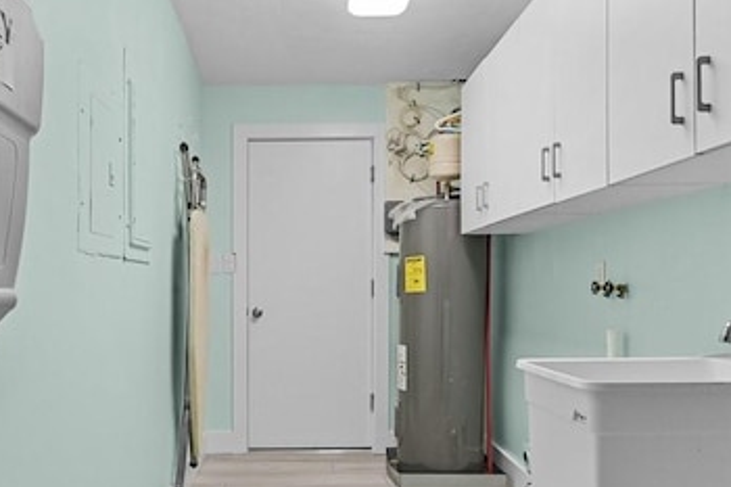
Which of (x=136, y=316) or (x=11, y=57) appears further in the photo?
(x=136, y=316)

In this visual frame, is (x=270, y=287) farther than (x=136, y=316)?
Yes

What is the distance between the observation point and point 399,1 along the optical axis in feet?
11.0

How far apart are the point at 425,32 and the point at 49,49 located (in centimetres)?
255

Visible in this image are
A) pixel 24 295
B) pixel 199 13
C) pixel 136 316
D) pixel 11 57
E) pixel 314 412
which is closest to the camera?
pixel 11 57

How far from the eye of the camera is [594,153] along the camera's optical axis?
2229 mm

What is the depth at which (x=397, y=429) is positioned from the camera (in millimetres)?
4165

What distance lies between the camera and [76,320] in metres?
1.94

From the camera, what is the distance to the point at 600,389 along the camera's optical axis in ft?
5.14

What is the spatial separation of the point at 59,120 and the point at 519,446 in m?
2.92

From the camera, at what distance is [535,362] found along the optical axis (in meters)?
1.98

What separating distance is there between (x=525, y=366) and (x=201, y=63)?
3.14m

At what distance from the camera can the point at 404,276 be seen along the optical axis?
417 cm

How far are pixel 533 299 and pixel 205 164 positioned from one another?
2125 mm

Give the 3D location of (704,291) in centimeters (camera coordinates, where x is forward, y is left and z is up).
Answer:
(233, -93, -14)

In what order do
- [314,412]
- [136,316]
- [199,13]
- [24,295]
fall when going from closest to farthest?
[24,295] → [136,316] → [199,13] → [314,412]

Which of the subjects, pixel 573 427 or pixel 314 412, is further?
pixel 314 412

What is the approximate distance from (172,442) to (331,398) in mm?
1551

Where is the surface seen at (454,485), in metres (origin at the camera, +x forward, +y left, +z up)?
(3.96, -0.43, -1.19)

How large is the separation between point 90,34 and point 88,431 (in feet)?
3.49

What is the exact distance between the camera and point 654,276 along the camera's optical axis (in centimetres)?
265

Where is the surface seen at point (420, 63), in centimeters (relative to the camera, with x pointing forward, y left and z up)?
(456, -29, 98)

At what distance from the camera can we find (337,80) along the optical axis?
489 centimetres
